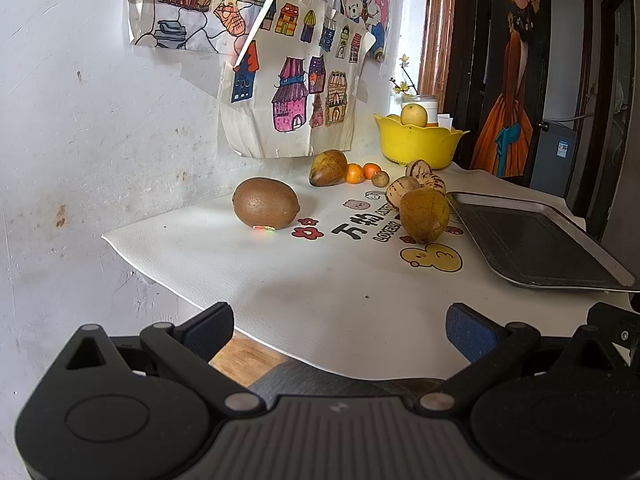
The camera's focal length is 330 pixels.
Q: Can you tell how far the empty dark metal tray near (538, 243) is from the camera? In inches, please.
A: Looks like 14.5 in.
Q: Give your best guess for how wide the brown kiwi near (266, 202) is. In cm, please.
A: Something like 4.5 cm.
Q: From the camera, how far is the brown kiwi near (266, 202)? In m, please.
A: The depth is 0.295 m.
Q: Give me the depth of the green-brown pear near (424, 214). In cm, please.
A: Maybe 31.5 cm.
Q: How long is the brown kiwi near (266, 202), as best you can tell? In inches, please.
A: around 2.5 in
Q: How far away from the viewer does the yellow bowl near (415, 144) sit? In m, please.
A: The camera is 0.657 m from the yellow bowl near (415, 144).
